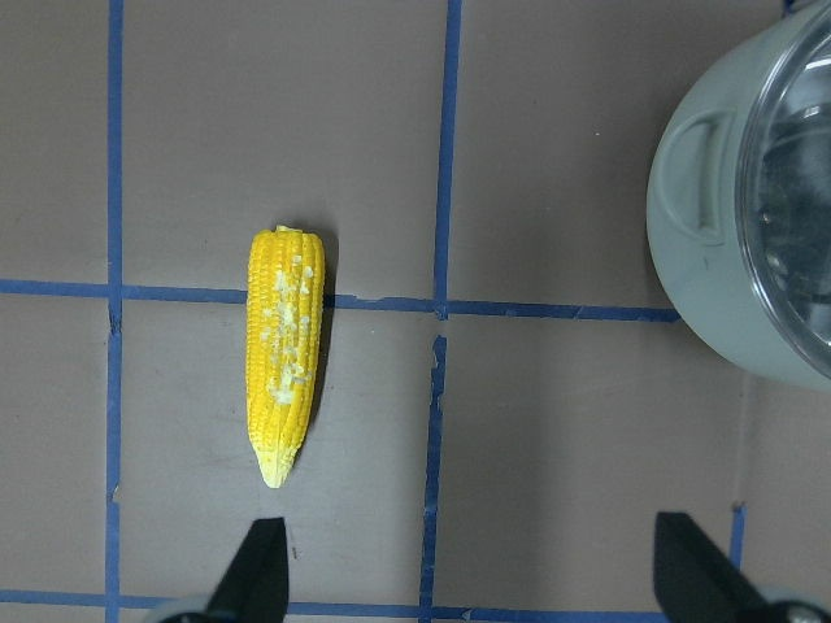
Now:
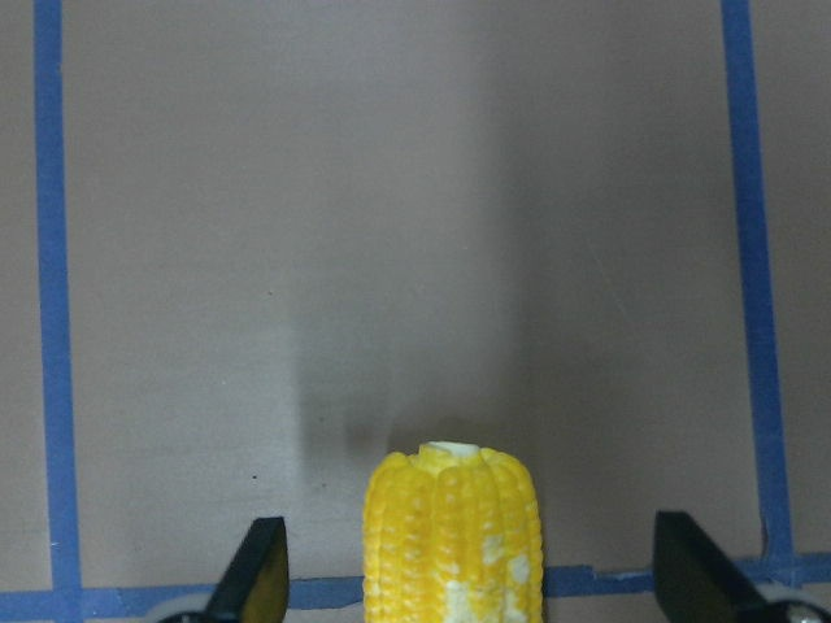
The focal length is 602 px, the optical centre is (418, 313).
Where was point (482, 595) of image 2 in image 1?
[290, 277]
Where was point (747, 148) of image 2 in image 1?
[448, 111]
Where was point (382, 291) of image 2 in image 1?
[271, 160]
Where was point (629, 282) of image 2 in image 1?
[386, 168]
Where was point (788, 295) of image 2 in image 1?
[458, 182]
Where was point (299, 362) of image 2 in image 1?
[230, 190]
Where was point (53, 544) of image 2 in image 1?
[109, 263]
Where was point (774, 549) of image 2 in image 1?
[438, 296]
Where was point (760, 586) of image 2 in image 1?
[429, 312]
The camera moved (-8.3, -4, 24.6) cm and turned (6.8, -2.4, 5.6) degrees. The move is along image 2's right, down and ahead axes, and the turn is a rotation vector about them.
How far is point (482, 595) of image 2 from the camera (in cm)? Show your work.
In image 1: (290, 277)
Lens distortion: small
Corrected for the turn = (290, 277) rotated by (-6.8, 2.4, -5.6) degrees = (317, 360)
Disparity in y = 360 - 595 = -235 px
Pixels from centre = 360 - 313 = 47 px
Depth = (focal length · move down - pixels from centre · move ahead) / disparity = (602 · (-4) - 47 · 24.6) / (-235) = (-2408 - 1156.2) / (-235) = -3564.2 / (-235) = 15.2 cm
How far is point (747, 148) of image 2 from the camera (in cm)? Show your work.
In image 1: (448, 111)
Lens distortion: small
Corrected for the turn = (448, 111) rotated by (-6.8, 2.4, -5.6) degrees = (456, 184)
Disparity in x = 456 - 747 = -291 px
Pixels from centre = 456 - 418 = 38 px
Depth = (focal length · move right - pixels from centre · move ahead) / disparity = (602 · (-8.3) - 38 · 24.6) / (-291) = (-4996.6 - 934.8) / (-291) = -5931.4 / (-291) = 20.4 cm
